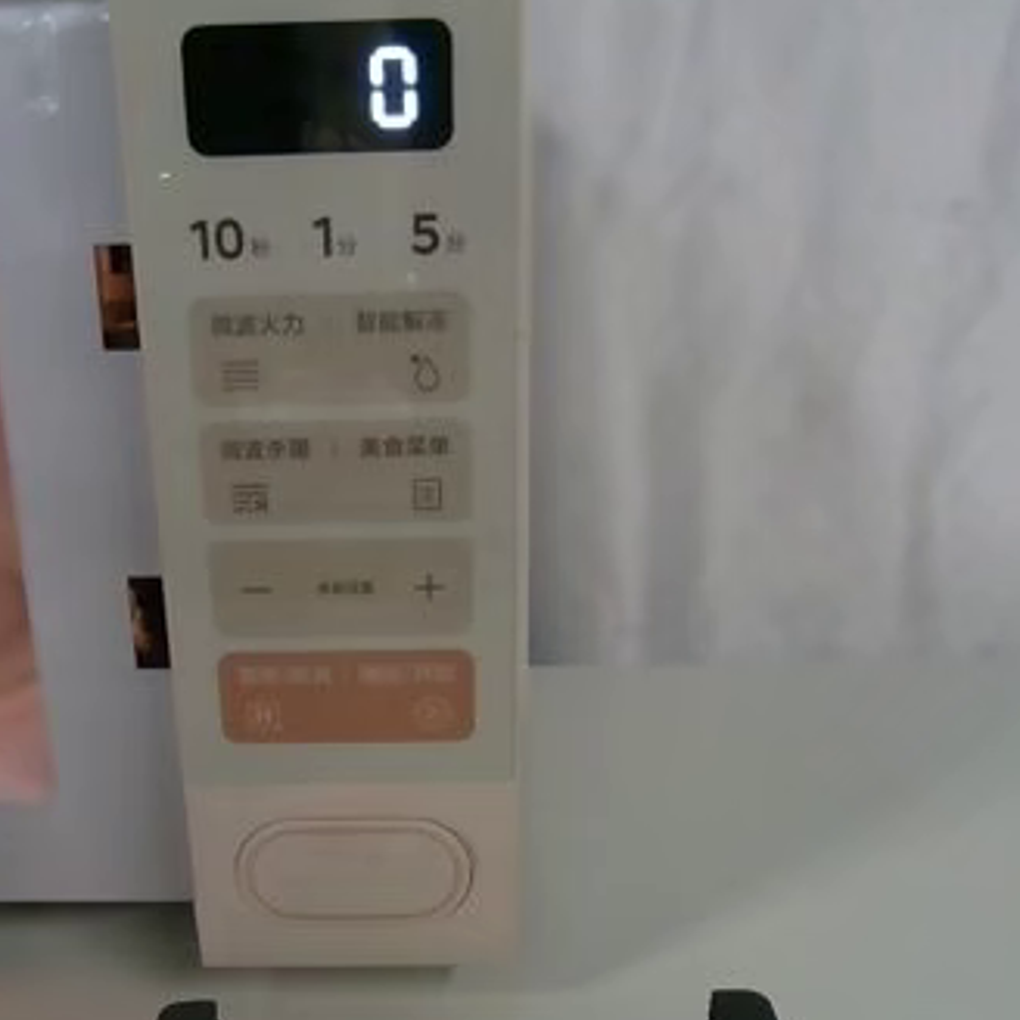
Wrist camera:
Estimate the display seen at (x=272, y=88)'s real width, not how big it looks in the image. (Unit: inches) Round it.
Roughly 1in
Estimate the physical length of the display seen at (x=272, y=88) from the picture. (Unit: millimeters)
Roughly 51mm
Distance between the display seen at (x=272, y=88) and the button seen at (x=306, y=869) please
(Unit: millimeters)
Roughly 174mm
